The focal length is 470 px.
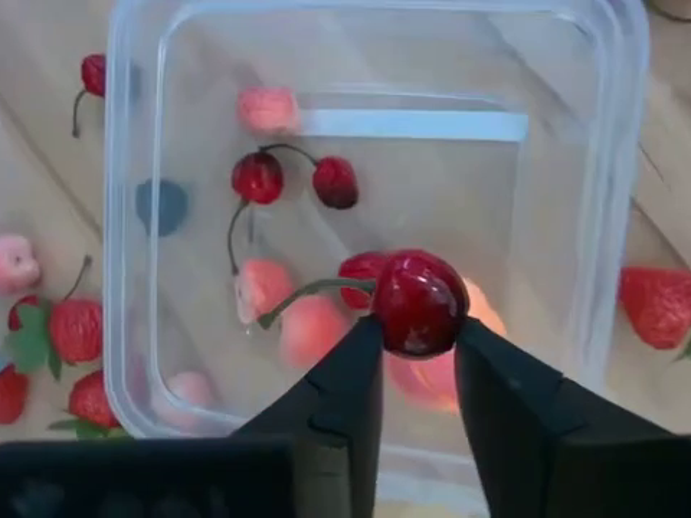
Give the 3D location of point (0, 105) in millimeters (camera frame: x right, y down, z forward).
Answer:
(-181, -81, 261)

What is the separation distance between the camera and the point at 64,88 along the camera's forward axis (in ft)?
0.819

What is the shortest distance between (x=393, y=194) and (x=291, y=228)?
0.051 metres

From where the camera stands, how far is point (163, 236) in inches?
9.60

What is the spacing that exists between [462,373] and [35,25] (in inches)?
10.93

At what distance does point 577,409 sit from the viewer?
0.062 metres

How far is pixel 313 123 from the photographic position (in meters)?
0.217

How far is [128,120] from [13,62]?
73 millimetres

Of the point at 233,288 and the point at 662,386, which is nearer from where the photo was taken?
the point at 662,386

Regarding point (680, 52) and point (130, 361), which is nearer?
point (680, 52)

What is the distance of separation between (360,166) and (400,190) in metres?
0.022

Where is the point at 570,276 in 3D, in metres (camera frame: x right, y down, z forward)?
(0.097, 0.008, 0.194)

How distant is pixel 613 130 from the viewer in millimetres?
182

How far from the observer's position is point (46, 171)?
25.8 cm

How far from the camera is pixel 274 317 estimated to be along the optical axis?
214 mm

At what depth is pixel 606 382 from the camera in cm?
19.4
